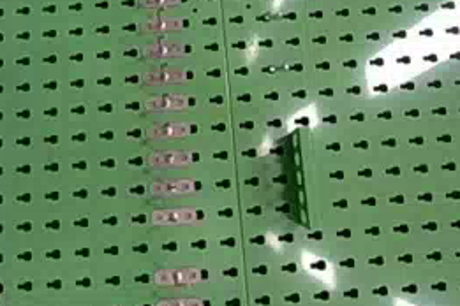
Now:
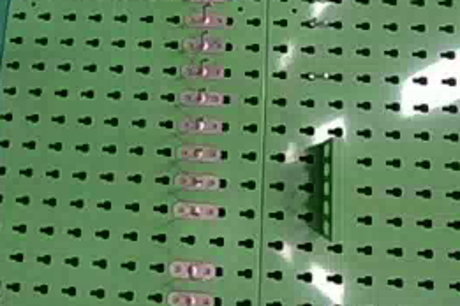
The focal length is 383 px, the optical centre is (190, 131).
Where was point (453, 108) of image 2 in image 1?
[410, 84]
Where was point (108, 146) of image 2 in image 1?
[78, 163]
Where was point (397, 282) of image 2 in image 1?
[378, 260]
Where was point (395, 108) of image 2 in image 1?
[356, 91]
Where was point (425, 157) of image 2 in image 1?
[390, 135]
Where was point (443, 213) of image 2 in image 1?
[413, 187]
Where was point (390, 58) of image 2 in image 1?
[346, 43]
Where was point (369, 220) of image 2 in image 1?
[344, 204]
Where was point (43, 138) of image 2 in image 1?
[9, 162]
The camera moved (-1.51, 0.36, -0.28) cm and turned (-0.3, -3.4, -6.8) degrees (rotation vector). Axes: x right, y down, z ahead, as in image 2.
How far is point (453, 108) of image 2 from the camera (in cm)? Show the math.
Match in image 1: (410, 84)
Lens distortion: small
Corrected for the turn = (410, 84) rotated by (0.3, 3.4, 6.8) degrees = (446, 109)
Parallax in x = 446 - 453 = -7 px, too small to triangulate
Depth ≈ 66.8 cm
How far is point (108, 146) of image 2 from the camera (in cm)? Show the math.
Match in image 1: (78, 163)
Lens distortion: small
Corrected for the turn = (78, 163) rotated by (0.3, 3.4, 6.8) degrees = (99, 149)
Parallax in x = 99 - 108 = -9 px, too small to triangulate
Depth ≈ 70.8 cm
